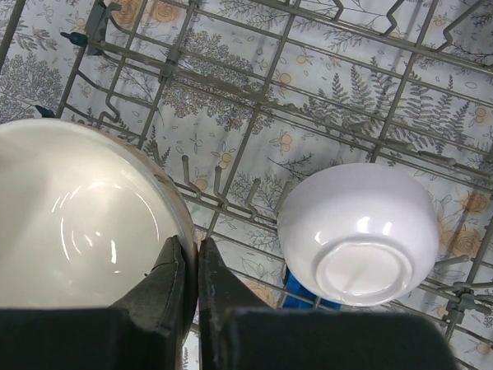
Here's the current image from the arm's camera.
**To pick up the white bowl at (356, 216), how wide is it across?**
around 0.099m

